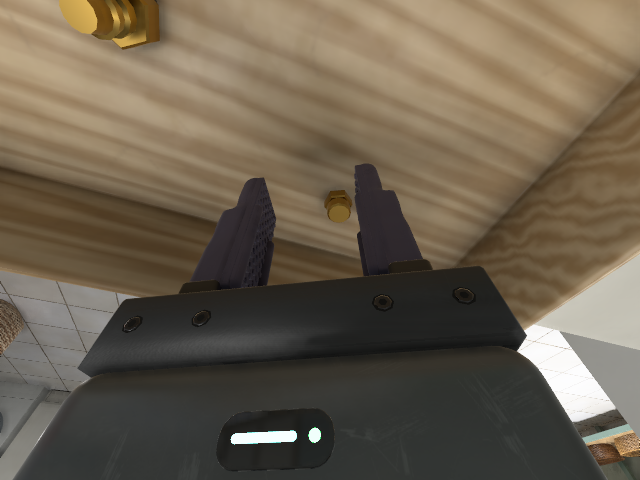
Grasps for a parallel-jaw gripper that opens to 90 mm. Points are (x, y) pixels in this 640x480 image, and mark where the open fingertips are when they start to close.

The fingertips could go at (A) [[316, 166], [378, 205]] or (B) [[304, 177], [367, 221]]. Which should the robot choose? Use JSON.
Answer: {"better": "B", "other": "slips"}

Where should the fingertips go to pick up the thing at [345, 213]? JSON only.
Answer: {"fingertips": [[311, 203], [364, 198]]}

